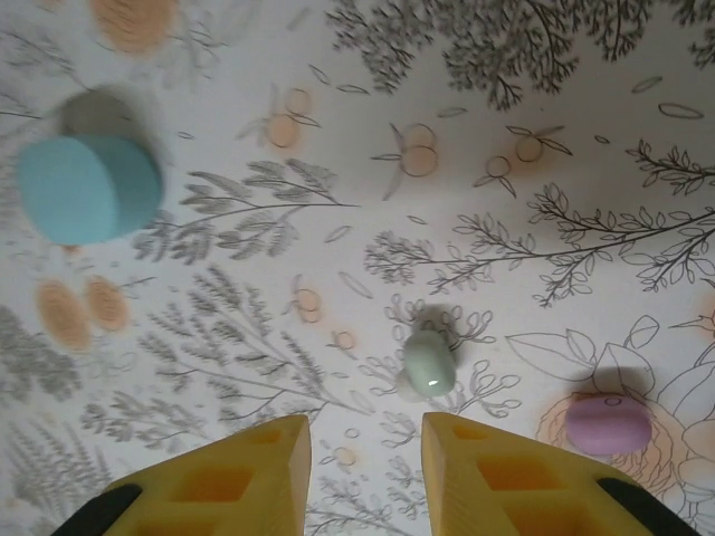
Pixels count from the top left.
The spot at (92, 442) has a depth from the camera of 26.7cm.
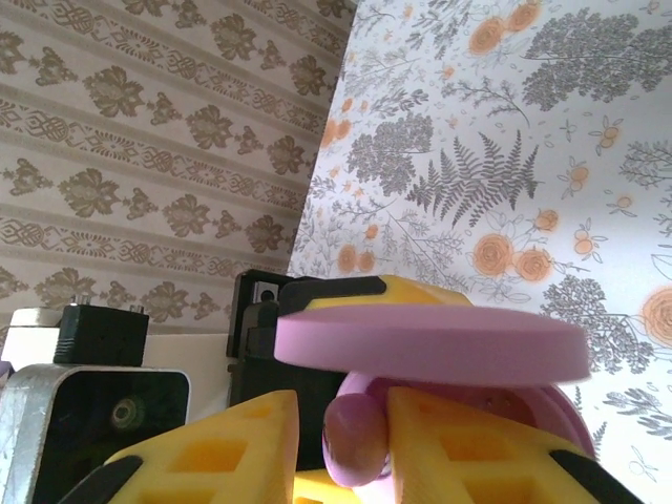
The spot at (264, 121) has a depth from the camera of 67.9cm.
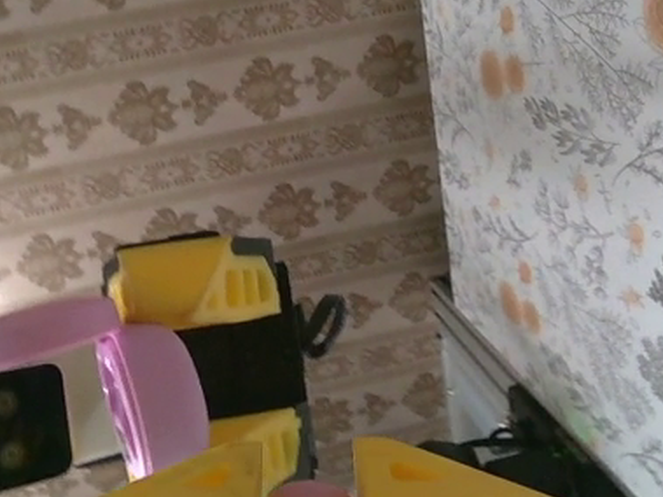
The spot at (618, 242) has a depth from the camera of 42.7cm.
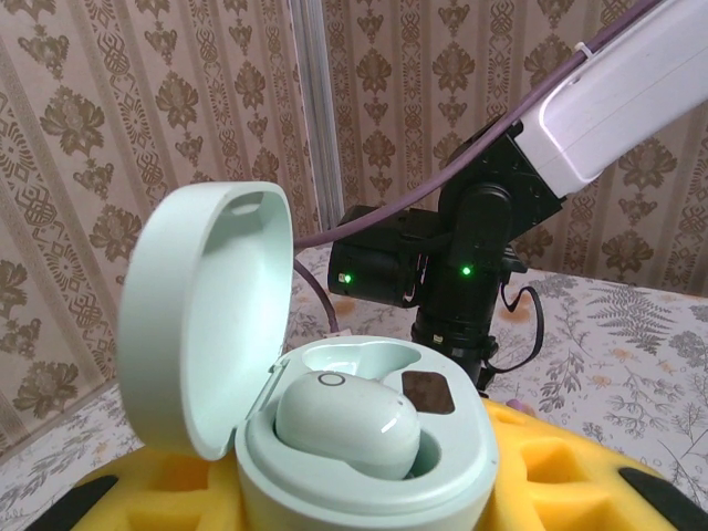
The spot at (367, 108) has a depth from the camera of 77.2cm.
